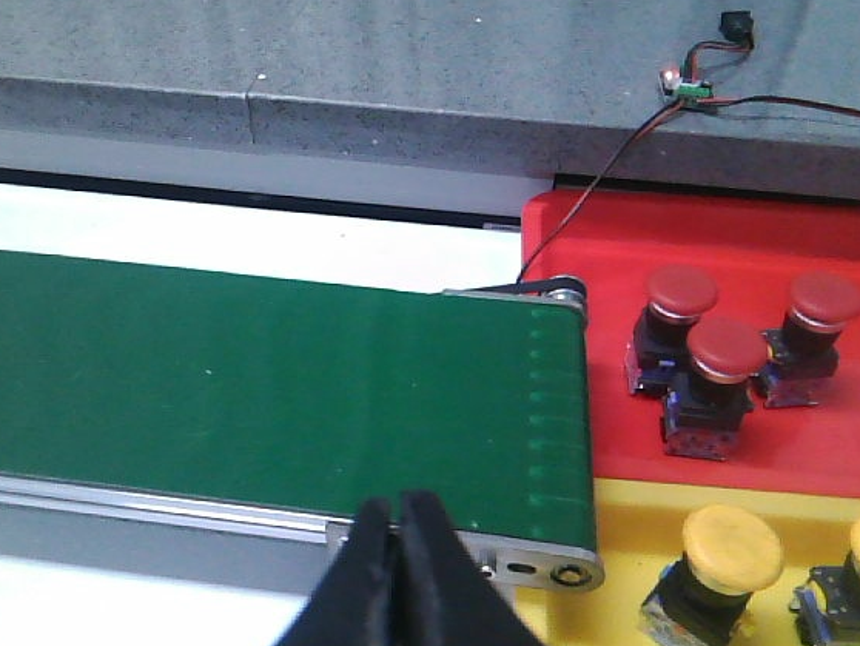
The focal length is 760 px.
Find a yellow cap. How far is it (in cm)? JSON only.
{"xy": [732, 551], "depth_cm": 29.3}
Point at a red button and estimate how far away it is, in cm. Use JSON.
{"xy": [681, 289], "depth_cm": 41.0}
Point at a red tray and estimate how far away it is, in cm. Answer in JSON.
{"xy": [829, 449], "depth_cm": 42.6}
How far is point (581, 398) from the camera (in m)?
0.365
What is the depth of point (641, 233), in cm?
55.5
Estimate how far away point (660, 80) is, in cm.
54.2
